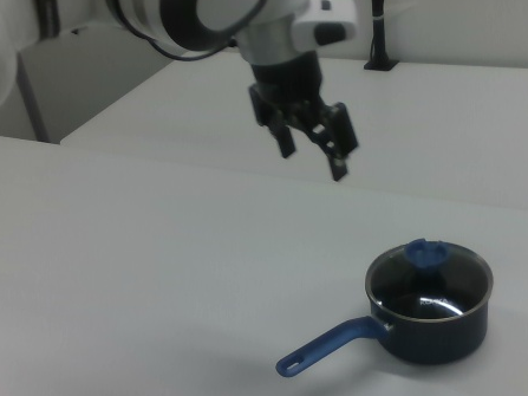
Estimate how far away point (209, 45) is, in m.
0.673
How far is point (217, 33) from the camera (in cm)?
65.7
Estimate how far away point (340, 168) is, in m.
0.831
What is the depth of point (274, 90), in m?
0.775
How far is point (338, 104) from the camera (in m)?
0.780
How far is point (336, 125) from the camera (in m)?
0.780
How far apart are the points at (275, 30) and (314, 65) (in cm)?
7.4
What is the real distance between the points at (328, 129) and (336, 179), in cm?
8.0
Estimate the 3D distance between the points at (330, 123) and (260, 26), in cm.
13.0
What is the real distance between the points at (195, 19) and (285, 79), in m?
0.153
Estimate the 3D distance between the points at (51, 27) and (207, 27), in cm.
15.2
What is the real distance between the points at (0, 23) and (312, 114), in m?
0.352
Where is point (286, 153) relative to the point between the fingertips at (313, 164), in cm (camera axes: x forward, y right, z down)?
2.4, -3.3, -1.7
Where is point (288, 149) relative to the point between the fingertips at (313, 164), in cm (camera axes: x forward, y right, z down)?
2.4, -3.0, -2.1
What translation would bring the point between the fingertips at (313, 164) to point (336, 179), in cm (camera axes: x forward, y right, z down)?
-4.0, 2.4, 1.9
